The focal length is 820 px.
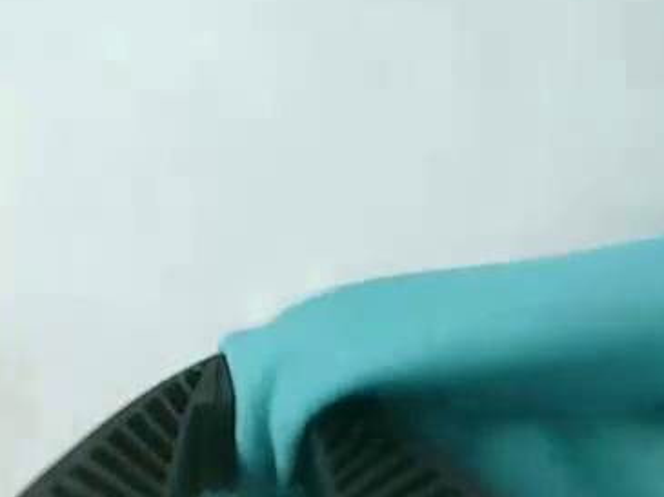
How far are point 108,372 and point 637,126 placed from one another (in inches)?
16.22

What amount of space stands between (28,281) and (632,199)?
42.5 centimetres

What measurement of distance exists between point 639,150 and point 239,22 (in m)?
0.28

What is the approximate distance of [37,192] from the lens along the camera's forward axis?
55.2 cm

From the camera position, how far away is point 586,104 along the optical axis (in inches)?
21.13

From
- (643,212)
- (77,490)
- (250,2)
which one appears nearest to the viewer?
(77,490)

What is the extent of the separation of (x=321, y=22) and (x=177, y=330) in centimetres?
24.4

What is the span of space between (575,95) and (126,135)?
293 mm

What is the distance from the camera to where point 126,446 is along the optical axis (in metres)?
0.11

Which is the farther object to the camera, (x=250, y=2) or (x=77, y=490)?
(x=250, y=2)

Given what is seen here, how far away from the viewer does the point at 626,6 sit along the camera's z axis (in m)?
0.51

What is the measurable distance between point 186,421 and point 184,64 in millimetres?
437

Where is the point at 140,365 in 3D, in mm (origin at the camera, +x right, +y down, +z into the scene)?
(-143, 87, 611)

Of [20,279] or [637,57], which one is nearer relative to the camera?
[637,57]

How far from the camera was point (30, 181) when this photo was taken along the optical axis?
0.55 metres

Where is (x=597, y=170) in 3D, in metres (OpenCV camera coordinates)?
(0.178, -0.052, 0.557)

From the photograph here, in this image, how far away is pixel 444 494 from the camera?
0.10 meters

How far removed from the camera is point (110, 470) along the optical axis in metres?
0.10

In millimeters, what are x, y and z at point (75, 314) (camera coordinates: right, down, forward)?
(-186, 48, 592)

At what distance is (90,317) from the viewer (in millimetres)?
593

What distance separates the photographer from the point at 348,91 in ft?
1.74

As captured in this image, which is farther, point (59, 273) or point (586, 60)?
point (59, 273)

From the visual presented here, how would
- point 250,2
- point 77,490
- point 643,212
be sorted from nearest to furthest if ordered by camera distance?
point 77,490 < point 250,2 < point 643,212
